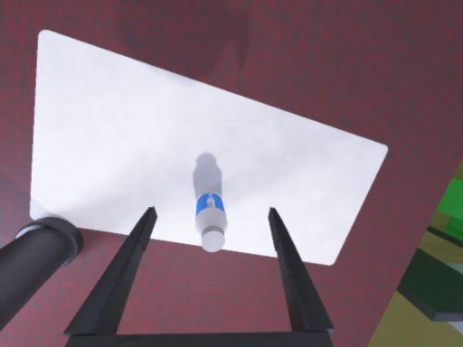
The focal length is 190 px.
<question>How far are you from the bottle? Measure from the fingertips.</question>
<answer>It's 103 mm.</answer>
<question>400 mm forward along the gripper axis — would that still leave it short of the spot at <314, 33>? (yes/no)</question>
<answer>No.</answer>
<question>How far would the fingers have to move in a straight line to touch the spot at <27, 97>?</question>
<answer>roughly 325 mm</answer>
<question>In the direction the gripper is pointing, how far off is the spot at <64, 70>?</question>
<answer>Close to 199 mm.</answer>
<question>how far sideways is the spot at <64, 70> from the tool tip</question>
<answer>It's 214 mm to the left.</answer>
<question>Is the spot at <314, 33> left or right of the gripper, and by how much?</question>
<answer>151 mm to the right, more or less.</answer>
